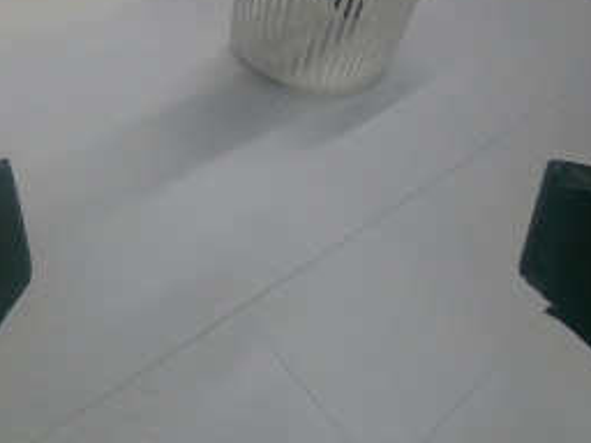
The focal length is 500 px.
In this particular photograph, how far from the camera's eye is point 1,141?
0.254 metres

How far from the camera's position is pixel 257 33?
31.5 centimetres

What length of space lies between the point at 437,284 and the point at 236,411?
0.125 m

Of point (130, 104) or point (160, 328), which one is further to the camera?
point (130, 104)

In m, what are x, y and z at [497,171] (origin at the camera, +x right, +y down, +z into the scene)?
(0.128, -0.032, 0.336)

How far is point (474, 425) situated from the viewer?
8.89 inches

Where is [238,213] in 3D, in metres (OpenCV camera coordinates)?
(-0.031, -0.004, 0.265)

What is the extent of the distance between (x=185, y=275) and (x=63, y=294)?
5.6 cm

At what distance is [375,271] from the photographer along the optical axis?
26.3 centimetres

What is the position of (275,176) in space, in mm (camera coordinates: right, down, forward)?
(-12, -26, 288)

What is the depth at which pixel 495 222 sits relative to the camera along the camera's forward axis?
30.7cm

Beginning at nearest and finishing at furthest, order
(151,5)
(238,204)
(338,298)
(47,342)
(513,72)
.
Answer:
(47,342) < (338,298) < (238,204) < (151,5) < (513,72)

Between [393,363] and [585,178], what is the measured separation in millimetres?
167

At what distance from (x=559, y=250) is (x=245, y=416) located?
152 mm

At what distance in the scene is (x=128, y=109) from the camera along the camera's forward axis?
11.50 inches

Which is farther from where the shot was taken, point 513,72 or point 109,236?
point 513,72

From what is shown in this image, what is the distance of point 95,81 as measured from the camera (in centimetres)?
30.0

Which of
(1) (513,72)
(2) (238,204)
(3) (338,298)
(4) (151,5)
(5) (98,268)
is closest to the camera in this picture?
(5) (98,268)

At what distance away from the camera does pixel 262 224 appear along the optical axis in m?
0.264

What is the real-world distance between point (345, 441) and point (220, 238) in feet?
0.360

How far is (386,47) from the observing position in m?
0.336

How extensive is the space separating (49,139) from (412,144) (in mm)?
221

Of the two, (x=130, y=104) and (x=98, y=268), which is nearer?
(x=98, y=268)
